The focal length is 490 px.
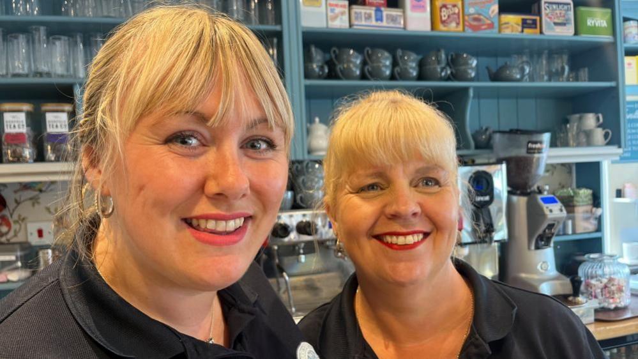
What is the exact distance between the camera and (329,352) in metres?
1.11

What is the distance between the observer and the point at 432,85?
2580 mm

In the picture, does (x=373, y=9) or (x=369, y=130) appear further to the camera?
(x=373, y=9)

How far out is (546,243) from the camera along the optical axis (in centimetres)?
240

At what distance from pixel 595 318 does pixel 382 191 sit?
4.89ft

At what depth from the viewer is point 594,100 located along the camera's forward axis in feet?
10.1

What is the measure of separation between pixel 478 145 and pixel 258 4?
4.73 ft

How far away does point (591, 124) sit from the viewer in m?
2.95

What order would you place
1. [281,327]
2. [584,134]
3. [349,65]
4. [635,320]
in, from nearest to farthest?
1. [281,327]
2. [635,320]
3. [349,65]
4. [584,134]

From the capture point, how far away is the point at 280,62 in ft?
8.03

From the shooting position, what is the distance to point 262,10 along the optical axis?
243 centimetres

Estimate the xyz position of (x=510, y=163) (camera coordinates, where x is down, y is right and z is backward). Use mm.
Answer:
(-84, 991, -2561)

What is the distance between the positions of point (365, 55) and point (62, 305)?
2.09m

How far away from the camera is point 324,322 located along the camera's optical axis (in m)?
1.19

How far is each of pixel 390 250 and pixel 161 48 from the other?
25.3 inches

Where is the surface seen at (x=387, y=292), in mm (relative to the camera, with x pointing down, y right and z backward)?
(254, 155, -1115)

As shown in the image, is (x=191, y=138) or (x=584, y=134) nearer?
(x=191, y=138)

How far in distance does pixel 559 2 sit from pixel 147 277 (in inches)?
113

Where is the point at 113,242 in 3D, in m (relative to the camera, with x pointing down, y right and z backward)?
(0.10, -0.32, -0.77)

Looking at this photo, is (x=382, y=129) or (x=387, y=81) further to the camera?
(x=387, y=81)

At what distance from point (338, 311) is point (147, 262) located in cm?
60

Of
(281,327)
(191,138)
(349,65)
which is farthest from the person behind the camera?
(349,65)

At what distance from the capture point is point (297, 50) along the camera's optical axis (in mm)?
2395
